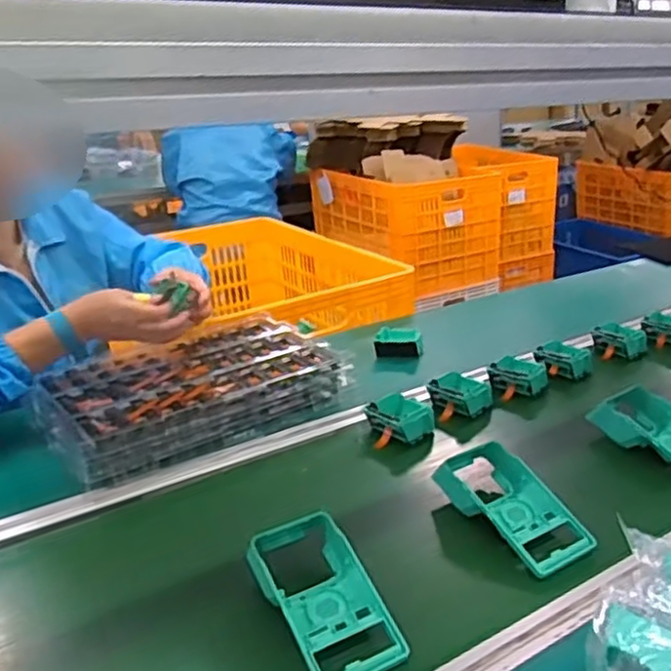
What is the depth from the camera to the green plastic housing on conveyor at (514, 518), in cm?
75.7
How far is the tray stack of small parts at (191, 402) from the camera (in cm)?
100.1
